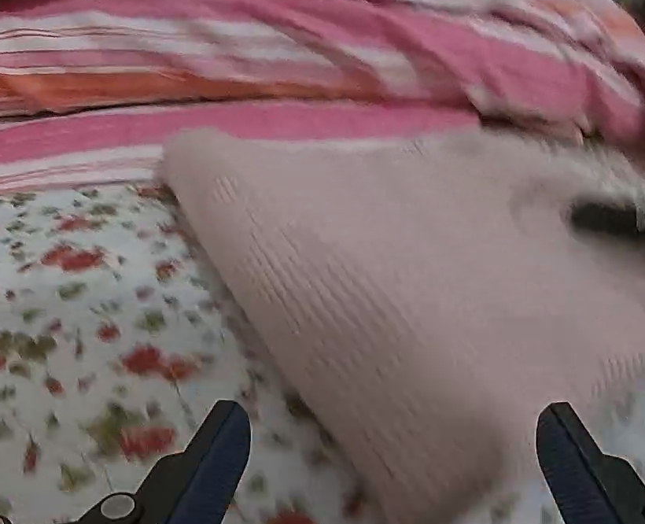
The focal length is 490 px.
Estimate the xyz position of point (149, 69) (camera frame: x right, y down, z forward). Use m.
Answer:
(-0.154, -0.165, 0.378)

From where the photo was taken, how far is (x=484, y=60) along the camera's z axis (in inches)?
18.08

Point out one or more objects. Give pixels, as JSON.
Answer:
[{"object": "pale pink ribbed knit garment", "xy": [433, 287]}]

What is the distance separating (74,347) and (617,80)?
672 mm

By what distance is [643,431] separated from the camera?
17.2 centimetres

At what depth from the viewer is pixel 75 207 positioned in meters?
0.305

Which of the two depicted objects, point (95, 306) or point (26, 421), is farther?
point (95, 306)

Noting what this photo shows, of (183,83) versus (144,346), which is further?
(183,83)

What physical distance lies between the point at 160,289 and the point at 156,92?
0.775 feet

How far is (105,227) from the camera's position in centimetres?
28.7

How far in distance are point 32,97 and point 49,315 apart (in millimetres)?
248

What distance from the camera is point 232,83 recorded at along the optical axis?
1.359ft

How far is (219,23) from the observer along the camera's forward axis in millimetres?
376

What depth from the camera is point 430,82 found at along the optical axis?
464 mm

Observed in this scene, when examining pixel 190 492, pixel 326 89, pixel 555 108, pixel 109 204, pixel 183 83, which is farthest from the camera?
pixel 555 108

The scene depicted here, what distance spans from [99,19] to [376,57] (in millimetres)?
258

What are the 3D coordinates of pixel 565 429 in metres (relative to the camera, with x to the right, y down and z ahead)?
(0.049, 0.034, 0.086)

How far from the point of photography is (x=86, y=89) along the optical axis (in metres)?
0.369
